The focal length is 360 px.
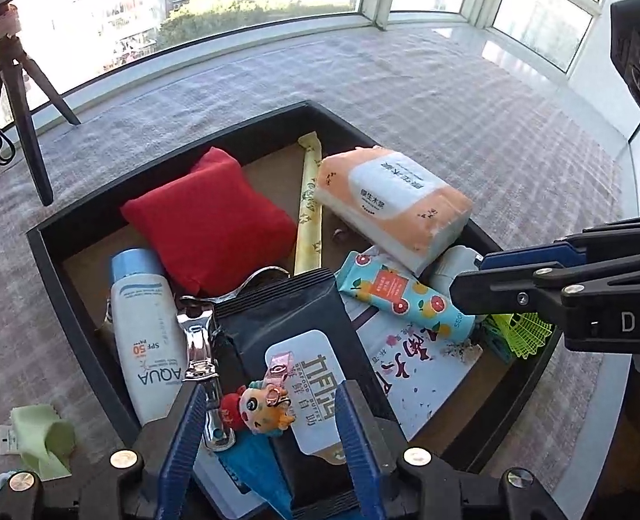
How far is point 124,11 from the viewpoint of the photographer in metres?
0.366

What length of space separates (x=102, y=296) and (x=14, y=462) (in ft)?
0.504

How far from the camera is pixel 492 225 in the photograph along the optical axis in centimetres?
37.8

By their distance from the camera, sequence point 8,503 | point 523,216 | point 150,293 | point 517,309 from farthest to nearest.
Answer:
point 523,216, point 150,293, point 517,309, point 8,503

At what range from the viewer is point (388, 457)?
0.073 meters

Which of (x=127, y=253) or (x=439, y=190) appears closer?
(x=127, y=253)

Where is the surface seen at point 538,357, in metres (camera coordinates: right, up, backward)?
(0.178, -0.071, -0.240)

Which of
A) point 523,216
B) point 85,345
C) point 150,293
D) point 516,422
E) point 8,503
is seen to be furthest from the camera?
point 523,216

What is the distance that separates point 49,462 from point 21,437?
3.0 centimetres

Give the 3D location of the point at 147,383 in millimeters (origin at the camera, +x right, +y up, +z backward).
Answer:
(-98, -70, -179)

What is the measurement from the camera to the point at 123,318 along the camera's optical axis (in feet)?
0.665

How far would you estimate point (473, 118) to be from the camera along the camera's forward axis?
0.529m

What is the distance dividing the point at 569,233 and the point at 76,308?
568 mm

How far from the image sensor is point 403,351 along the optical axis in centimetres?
22.7

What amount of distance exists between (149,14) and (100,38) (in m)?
0.084

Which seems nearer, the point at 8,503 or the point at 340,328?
the point at 8,503

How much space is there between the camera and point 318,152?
365 millimetres

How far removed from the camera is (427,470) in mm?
67

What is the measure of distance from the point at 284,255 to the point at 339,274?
46 mm

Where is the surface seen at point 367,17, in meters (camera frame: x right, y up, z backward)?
(0.135, 0.591, -0.723)

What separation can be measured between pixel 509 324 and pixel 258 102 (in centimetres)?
38.5

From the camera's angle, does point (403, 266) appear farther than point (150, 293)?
Yes

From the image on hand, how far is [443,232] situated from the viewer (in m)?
0.243
